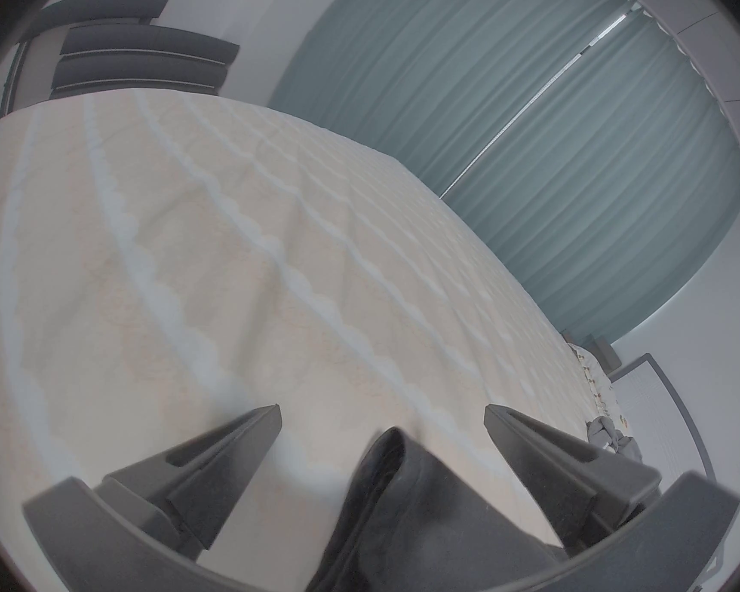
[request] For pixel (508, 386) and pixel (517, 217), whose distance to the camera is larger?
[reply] Pixel (517, 217).
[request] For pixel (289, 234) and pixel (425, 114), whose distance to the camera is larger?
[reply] Pixel (425, 114).
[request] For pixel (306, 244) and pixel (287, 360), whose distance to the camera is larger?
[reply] Pixel (306, 244).
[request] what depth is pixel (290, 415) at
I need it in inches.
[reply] 3.6 inches.
